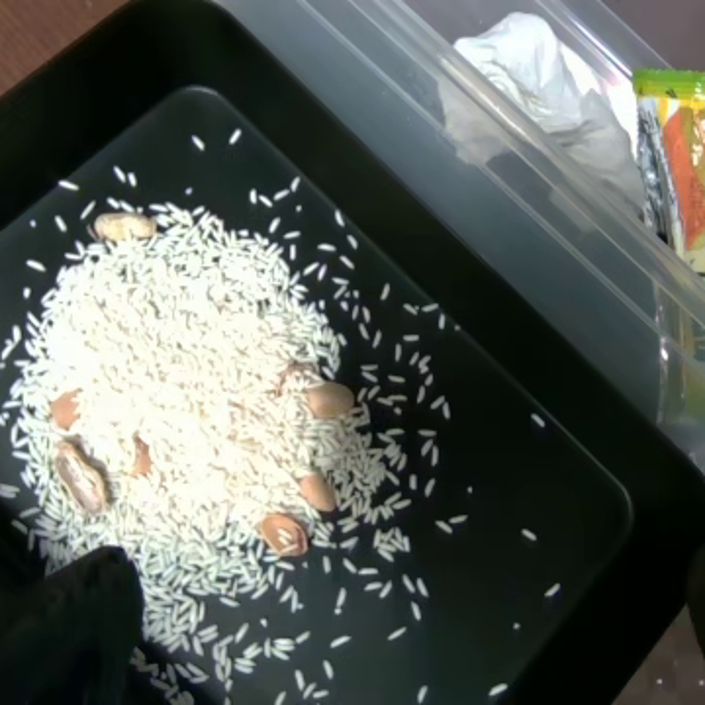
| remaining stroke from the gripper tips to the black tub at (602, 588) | 10.6 cm |
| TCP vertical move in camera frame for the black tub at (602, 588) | down |
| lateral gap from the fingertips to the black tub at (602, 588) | right 7.3 cm |
